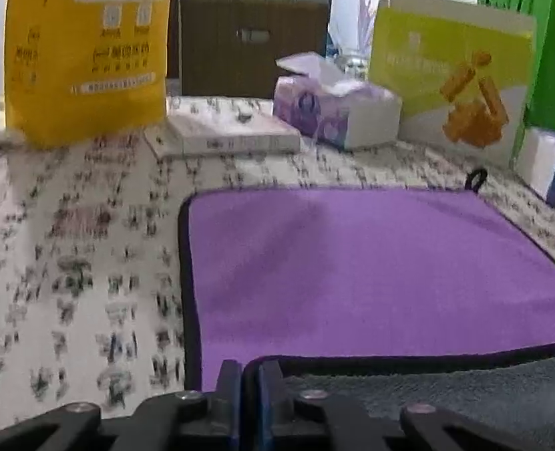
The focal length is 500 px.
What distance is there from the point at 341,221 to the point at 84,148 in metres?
0.287

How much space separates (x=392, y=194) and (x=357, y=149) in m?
0.139

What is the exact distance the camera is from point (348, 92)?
1.744 feet

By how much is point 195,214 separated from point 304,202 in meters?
0.090

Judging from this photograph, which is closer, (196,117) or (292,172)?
(292,172)

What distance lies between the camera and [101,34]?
1.495ft

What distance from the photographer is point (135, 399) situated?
202 millimetres

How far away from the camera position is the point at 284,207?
0.387 metres

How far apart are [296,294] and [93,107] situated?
1.125 feet

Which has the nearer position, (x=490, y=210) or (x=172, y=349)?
(x=172, y=349)

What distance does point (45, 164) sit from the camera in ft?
1.463

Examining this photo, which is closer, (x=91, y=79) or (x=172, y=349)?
(x=172, y=349)

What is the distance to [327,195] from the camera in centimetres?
41.9

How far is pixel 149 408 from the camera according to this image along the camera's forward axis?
9.1 cm

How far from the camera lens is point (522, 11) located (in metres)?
0.585

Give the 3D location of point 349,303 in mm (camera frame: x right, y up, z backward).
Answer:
(41, -44, -279)

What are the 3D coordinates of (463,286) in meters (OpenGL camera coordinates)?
(0.121, -0.039, -0.307)

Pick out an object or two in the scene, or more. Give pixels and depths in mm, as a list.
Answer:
- towel (375, 266): 320 mm
- open tissue box (338, 102): 535 mm
- yellow bag (91, 12): 438 mm
- grey underside (488, 399): 181 mm
- flat white box (228, 135): 495 mm
